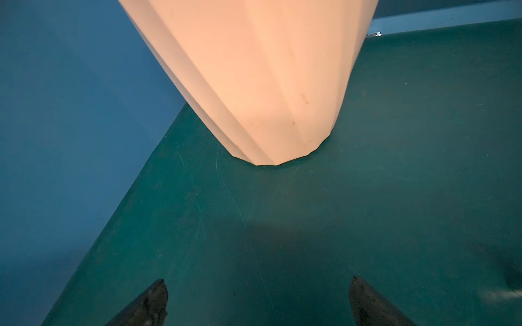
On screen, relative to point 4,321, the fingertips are higher.
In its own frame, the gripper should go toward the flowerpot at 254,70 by 0.3 centimeters to the left and 8.8 centimeters up.
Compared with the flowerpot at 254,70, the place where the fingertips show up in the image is lower.
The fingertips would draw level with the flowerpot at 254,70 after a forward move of 5.4 centimeters.
